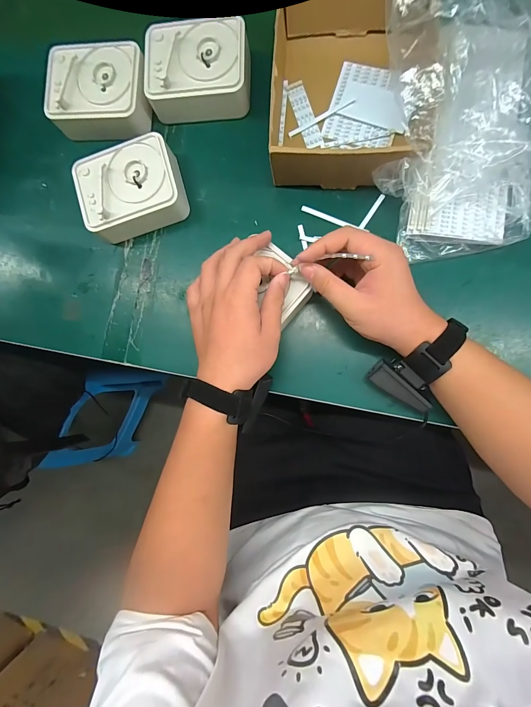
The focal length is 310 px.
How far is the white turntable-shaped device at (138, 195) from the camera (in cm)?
40.4
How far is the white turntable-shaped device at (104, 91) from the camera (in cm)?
41.1
